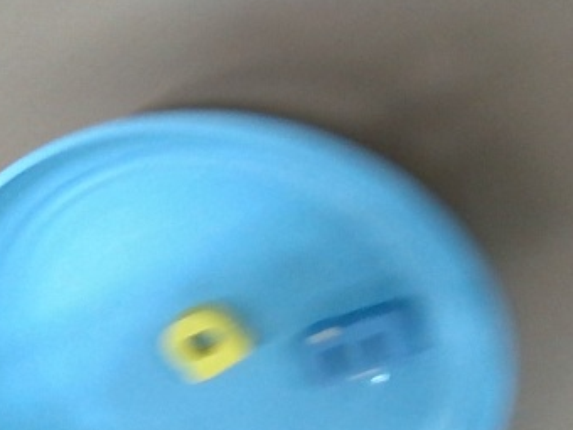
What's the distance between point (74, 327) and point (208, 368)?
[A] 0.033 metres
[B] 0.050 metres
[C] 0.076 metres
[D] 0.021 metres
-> B
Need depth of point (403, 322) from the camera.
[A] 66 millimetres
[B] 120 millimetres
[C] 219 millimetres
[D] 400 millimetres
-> C
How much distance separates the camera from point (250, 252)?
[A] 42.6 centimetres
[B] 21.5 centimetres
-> B
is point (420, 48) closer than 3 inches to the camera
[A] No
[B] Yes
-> A
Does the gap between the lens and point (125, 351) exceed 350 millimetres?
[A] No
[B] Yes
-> A
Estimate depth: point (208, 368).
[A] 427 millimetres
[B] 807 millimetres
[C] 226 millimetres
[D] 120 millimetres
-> C
